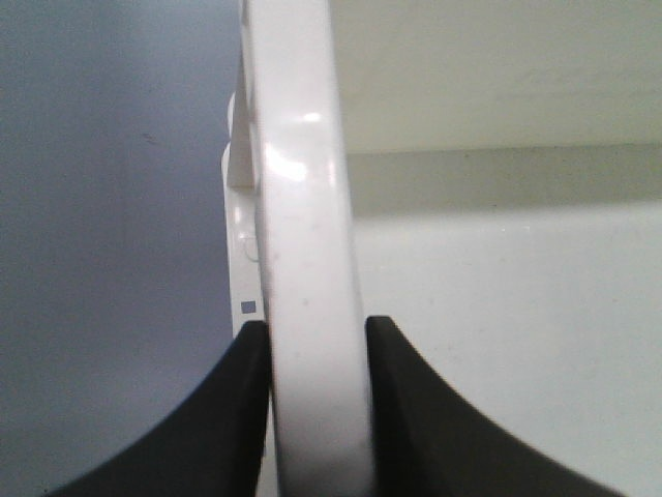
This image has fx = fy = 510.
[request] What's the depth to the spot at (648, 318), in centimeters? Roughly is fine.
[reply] The spot at (648, 318) sits about 34 centimeters away.
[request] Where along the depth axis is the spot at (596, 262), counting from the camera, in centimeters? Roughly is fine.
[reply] About 35 centimeters from the camera.
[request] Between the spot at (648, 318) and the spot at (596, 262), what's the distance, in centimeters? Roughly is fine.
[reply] I get 5 centimeters.
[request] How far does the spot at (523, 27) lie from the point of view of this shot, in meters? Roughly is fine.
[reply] The depth is 0.19 meters.
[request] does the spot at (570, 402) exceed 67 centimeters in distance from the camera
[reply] Nope
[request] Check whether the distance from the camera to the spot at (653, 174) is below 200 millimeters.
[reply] Nope
